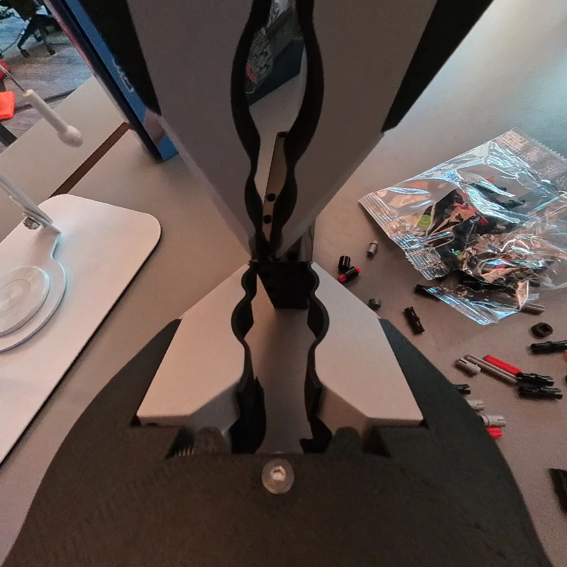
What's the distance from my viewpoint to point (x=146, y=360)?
about 8 cm
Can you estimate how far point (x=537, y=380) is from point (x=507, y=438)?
about 3 cm
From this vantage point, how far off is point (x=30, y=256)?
about 23 cm
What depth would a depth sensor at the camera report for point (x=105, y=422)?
about 6 cm
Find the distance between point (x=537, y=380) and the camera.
about 13 cm
